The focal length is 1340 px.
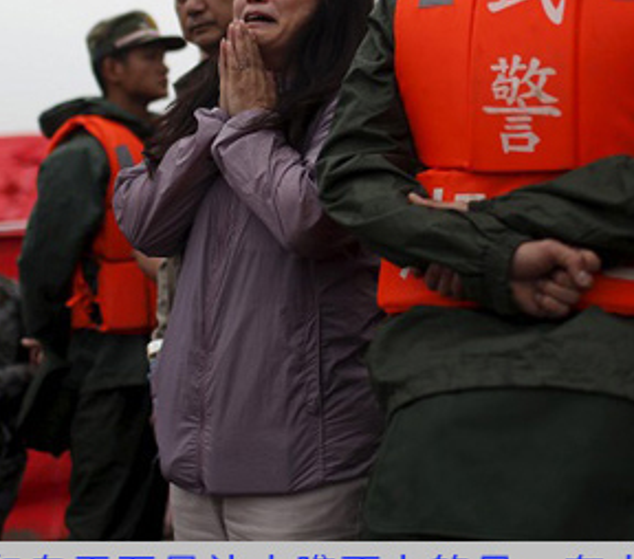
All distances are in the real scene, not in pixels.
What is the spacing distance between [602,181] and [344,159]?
47 cm

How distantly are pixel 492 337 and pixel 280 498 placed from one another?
0.80 meters

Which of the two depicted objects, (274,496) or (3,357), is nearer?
(274,496)

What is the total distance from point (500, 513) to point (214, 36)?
2.06m

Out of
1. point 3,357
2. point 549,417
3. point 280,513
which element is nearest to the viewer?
point 549,417

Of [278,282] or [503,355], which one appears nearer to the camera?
[503,355]

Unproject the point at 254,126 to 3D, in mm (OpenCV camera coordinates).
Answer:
(-130, -317, 2779)

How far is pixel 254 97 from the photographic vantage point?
2.83m

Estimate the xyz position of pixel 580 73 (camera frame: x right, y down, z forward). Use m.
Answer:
(0.41, -0.32, 2.08)

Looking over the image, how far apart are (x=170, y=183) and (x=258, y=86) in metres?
0.28

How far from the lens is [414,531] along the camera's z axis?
2.10 meters

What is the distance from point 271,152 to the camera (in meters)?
2.72

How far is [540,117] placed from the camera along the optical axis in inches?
83.1

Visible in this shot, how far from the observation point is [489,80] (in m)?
2.14

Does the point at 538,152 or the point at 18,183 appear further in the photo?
the point at 18,183

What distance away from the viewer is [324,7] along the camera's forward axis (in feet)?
9.60

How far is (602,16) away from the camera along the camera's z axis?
6.80ft

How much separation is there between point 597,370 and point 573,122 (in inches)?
15.5

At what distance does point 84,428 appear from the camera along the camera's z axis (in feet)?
13.8

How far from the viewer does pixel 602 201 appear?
2020mm

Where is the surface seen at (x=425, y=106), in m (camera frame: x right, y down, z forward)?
(0.18, -0.29, 2.26)

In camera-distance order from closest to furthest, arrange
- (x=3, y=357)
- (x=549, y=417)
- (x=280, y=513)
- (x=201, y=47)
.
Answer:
(x=549, y=417) < (x=280, y=513) < (x=201, y=47) < (x=3, y=357)

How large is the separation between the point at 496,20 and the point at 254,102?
2.63 ft
